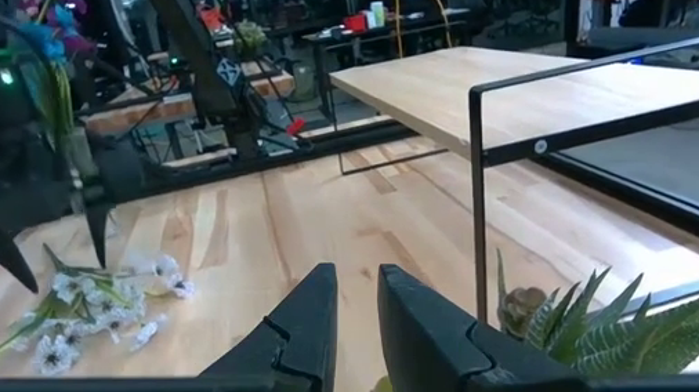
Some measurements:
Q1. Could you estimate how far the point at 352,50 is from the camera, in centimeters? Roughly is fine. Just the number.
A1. 450

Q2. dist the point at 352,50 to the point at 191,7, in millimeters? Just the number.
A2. 4095

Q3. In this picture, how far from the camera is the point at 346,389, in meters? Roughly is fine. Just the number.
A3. 0.30

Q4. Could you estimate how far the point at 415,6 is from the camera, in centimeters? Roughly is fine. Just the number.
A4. 454

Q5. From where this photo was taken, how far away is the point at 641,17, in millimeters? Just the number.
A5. 3403

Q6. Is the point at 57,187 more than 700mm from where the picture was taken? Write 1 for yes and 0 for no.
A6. 0

